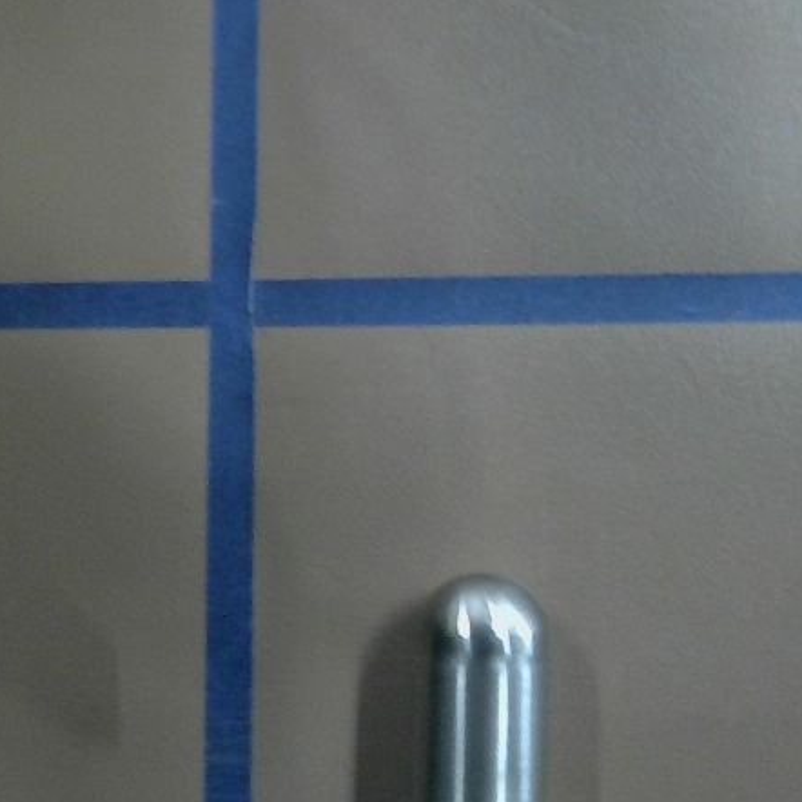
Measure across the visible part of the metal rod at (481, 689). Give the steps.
Actual size: about 2.0 cm
Edges: (433, 688), (543, 691)
Size in pixels = sqrt((543 - 433)^2 + (691 - 688)^2) = 110 px
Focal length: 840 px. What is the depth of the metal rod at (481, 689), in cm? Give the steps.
Distance from the camera = focal length * actual size / size in pixels = 840 * 2.0 / 110 = 15.3 cm
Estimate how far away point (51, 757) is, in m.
0.172
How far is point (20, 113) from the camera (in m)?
0.177
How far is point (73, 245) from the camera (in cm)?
17.6
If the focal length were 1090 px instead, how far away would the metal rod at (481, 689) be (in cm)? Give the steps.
Distance from the camera = focal length * actual size / size in pixels = 1090 * 2.0 / 110 = 19.8 cm
